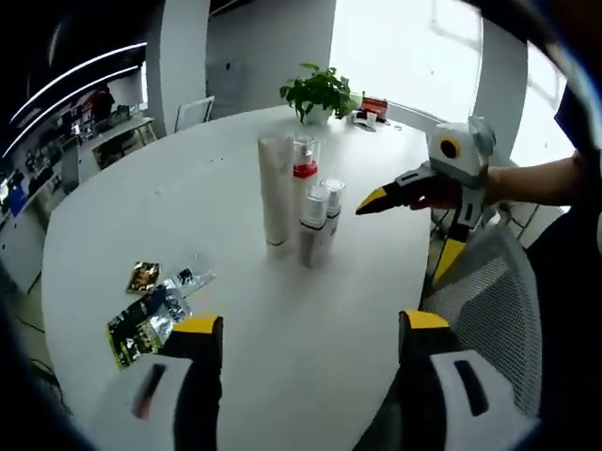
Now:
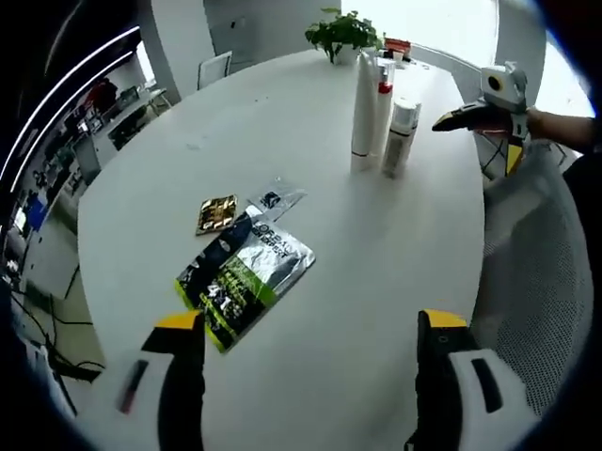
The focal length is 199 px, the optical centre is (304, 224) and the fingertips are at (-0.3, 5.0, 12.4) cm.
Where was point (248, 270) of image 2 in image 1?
[155, 335]
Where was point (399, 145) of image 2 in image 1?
[310, 238]
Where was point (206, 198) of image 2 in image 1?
[139, 260]
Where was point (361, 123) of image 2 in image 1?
[270, 213]
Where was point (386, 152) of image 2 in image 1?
[300, 242]
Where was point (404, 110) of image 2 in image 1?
[315, 202]
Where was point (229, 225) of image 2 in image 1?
[149, 290]
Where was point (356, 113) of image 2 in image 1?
[265, 202]
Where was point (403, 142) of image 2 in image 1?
[316, 235]
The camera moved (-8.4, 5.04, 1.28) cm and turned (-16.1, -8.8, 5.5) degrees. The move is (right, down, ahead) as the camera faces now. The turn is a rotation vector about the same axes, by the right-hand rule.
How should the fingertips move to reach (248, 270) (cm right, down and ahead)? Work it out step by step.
Match in image 1: (155, 335)
Lens distortion: too large to triangulate
Depth by eye ≈ 22.4 cm
Right of the camera ≈ -6.7 cm
Down from the camera ≈ 5.4 cm
Offset = (right, down, depth) - fingertips = (-6.7, 5.4, 22.4) - (-0.3, 5.0, 12.4) = (-6.4, 0.4, 10.0) cm
Between the fingers? no
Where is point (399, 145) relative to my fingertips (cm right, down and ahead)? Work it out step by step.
Match in image 1: (310, 238)
Lens distortion: too large to triangulate
Depth by eye ≈ 23.0 cm
Right of the camera ≈ 12.7 cm
Down from the camera ≈ -10.7 cm
Offset = (right, down, depth) - fingertips = (12.7, -10.7, 23.0) - (-0.3, 5.0, 12.4) = (13.0, -15.7, 10.6) cm
Between the fingers? no
